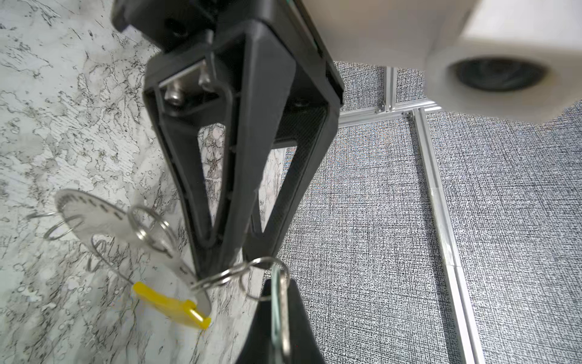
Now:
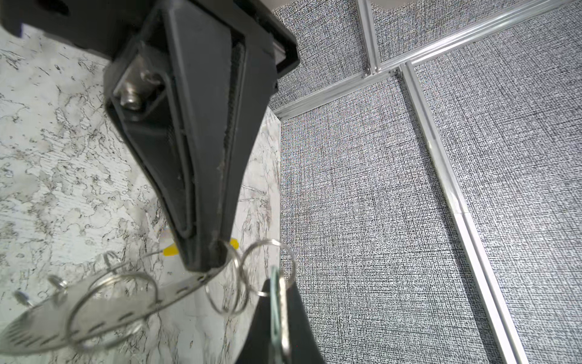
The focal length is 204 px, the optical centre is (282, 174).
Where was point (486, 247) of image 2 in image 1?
[472, 305]
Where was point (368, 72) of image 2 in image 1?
[382, 108]
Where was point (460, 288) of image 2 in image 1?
[442, 341]
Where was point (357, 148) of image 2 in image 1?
[360, 179]
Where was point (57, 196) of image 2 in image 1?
[59, 163]
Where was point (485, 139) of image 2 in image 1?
[484, 198]
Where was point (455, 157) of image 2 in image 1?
[453, 209]
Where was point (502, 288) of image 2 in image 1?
[483, 351]
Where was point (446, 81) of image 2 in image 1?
[455, 135]
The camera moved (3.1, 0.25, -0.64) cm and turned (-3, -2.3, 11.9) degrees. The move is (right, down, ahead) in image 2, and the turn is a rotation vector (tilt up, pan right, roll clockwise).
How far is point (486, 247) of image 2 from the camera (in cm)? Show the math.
Same point in image 1: (472, 305)
Lens distortion: small, but non-square pixels can throw off triangulation
Depth by eye ≈ 43.6 cm
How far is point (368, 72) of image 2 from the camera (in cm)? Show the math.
Same point in image 1: (382, 108)
Lens distortion: small, but non-square pixels can throw off triangulation
Depth by eye ≈ 72.7 cm
